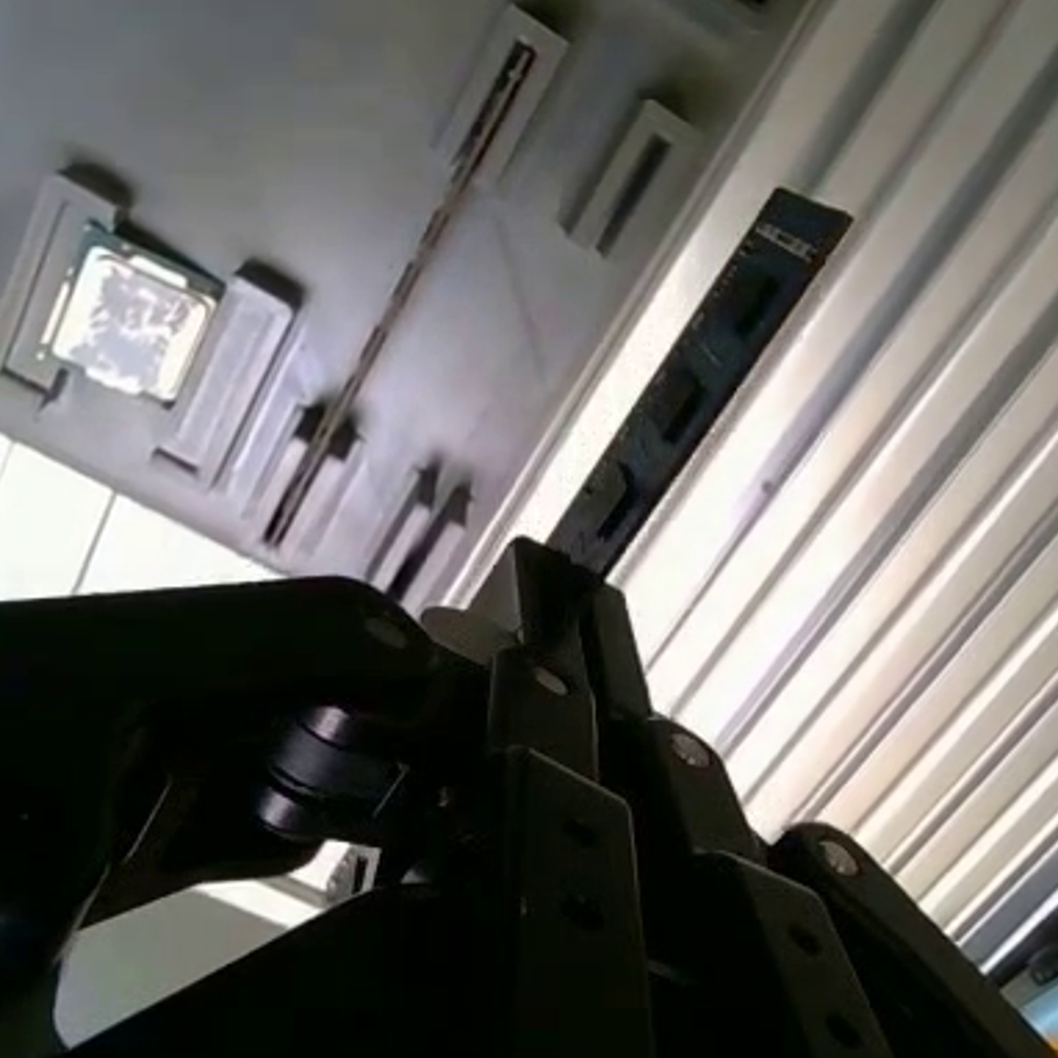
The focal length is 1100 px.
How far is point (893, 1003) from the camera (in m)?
0.101
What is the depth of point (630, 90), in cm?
26.0
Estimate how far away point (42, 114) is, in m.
0.261
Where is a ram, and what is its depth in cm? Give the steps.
Location: (702, 369)
Edge pixels: (576, 561), (815, 202)
Size in pixels = √((815 − 576)² + (561 − 202)²) = 431 px
True size ≈ 5.6 cm
Distance from the camera = focal length × true size ÷ size in pixels = 1100 × 5.6 ÷ 431 = 14.3 cm
